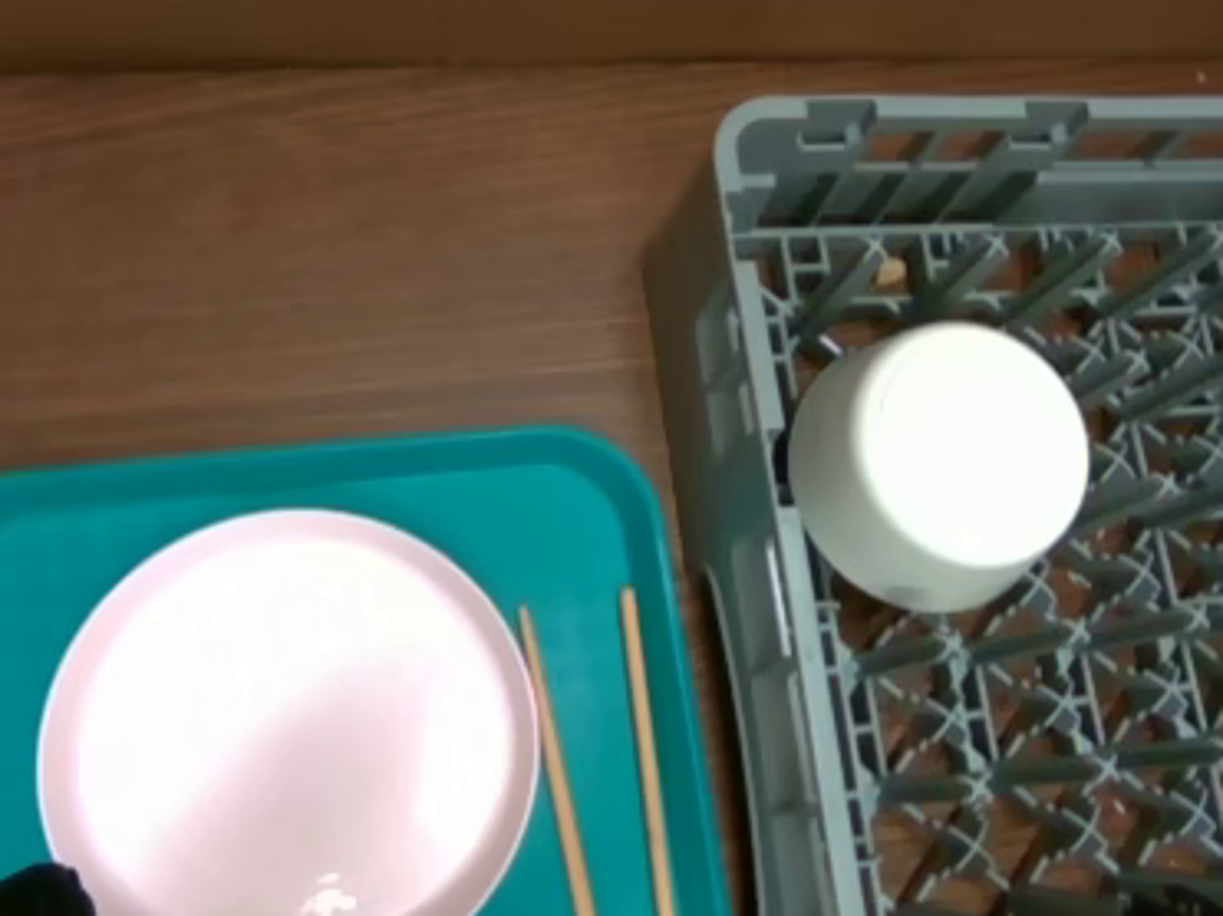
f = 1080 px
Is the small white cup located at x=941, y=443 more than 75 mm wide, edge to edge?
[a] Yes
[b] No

a

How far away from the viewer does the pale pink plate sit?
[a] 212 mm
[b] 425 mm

b

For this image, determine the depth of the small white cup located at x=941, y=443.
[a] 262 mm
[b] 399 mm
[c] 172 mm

b

